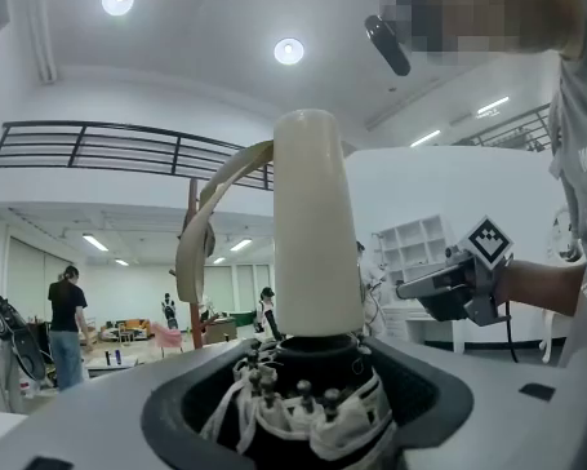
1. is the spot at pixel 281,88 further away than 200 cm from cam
Yes
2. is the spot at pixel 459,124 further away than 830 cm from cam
No
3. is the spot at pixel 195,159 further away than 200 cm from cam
Yes
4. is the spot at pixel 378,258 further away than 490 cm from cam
No
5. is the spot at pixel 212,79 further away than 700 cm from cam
No
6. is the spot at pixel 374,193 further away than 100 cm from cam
Yes
